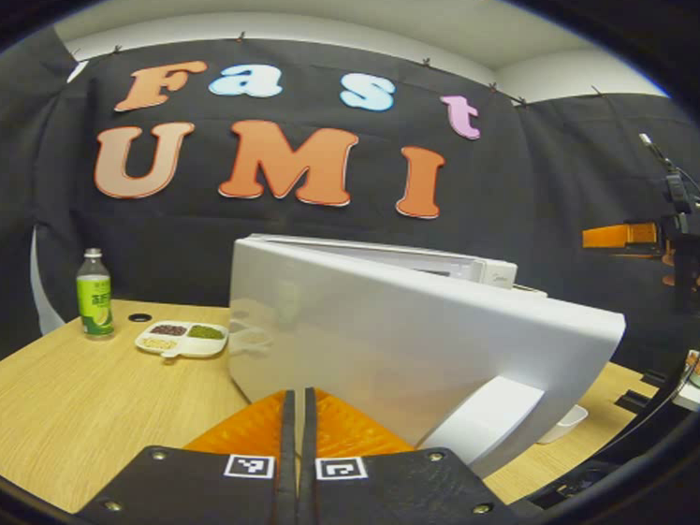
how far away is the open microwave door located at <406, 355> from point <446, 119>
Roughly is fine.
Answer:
~1.12 metres
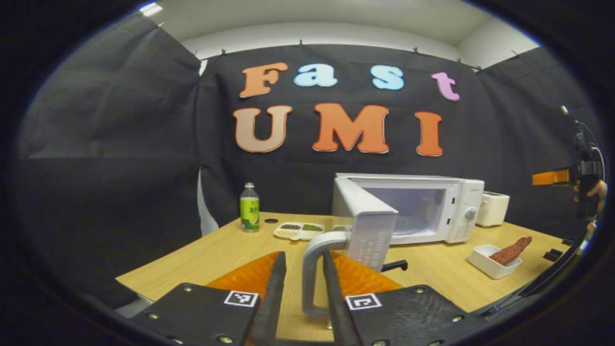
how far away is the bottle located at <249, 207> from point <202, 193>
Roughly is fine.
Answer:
~0.64 metres
